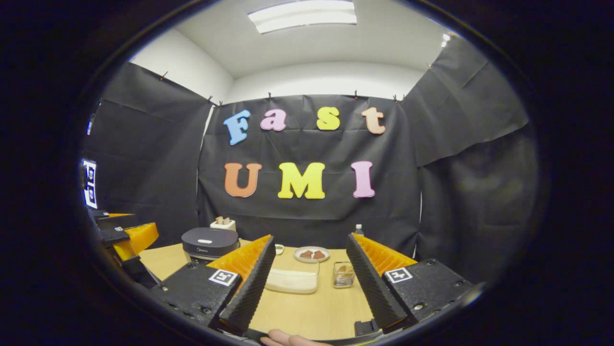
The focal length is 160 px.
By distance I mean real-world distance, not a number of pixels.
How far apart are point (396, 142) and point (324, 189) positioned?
30.19 inches

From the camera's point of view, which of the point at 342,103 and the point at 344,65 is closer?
the point at 342,103

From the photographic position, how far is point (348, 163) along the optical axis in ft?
3.875

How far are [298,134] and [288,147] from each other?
0.157 metres

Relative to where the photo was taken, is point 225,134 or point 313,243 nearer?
point 313,243

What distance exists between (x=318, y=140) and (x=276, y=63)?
1.730m

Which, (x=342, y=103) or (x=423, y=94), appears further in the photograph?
(x=342, y=103)

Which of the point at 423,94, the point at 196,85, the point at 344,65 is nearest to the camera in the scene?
the point at 423,94

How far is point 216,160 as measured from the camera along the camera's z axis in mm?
1222

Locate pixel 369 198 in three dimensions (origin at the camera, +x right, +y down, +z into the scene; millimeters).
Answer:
(455, 192, 1081)

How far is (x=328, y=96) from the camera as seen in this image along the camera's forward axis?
4.372 feet

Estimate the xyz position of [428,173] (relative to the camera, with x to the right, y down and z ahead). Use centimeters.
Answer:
(88.9, -2.0, 88.5)

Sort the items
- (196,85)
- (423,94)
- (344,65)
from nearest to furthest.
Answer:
(423,94) → (196,85) → (344,65)

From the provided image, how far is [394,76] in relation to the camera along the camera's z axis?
1428 millimetres

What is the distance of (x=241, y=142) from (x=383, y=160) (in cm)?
122.9

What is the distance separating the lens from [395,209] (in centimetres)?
101.1

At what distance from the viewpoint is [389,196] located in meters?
1.049

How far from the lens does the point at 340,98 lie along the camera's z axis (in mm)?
1324

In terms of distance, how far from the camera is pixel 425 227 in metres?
0.842

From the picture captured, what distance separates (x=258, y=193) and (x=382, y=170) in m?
1.002

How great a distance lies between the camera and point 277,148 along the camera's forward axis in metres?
1.243

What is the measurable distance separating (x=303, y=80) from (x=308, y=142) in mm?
1106

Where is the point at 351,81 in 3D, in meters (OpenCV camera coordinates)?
(0.528, -1.301, 1.493)
